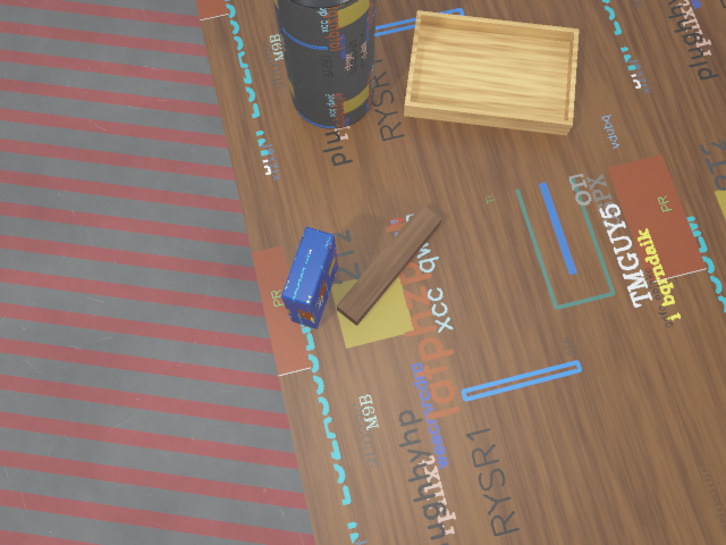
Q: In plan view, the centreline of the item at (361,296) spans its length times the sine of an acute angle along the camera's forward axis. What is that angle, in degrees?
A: 51
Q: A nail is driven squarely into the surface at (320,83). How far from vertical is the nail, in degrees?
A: 90
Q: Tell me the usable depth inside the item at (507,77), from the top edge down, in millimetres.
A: 11
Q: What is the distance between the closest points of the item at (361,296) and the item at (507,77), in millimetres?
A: 63
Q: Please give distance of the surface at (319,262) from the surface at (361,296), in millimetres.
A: 53
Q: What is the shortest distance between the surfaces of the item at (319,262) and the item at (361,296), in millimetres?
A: 8
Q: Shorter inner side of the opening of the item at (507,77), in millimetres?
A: 62
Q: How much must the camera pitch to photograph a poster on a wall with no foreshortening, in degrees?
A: 74
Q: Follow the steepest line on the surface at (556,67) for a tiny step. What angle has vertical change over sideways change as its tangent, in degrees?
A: 0
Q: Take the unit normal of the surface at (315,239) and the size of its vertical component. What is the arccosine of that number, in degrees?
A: 0
